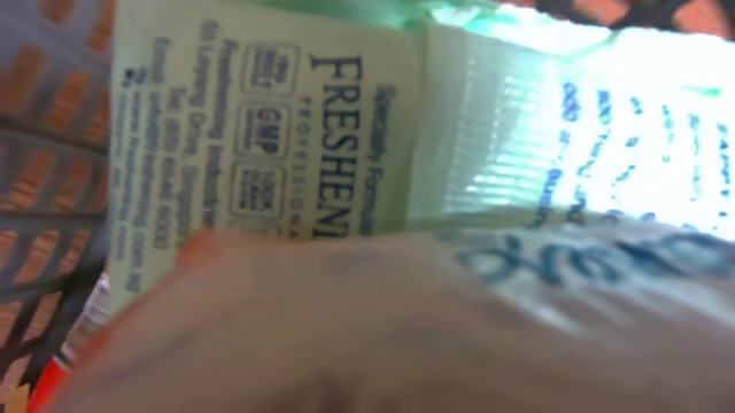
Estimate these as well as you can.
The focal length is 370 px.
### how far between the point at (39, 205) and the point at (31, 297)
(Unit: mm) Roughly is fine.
approx. 52 millimetres

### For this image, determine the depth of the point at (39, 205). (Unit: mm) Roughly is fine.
approx. 163 millimetres

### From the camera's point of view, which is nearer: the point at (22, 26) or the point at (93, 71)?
the point at (22, 26)

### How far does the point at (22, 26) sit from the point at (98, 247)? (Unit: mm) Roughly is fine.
approx. 128 millimetres

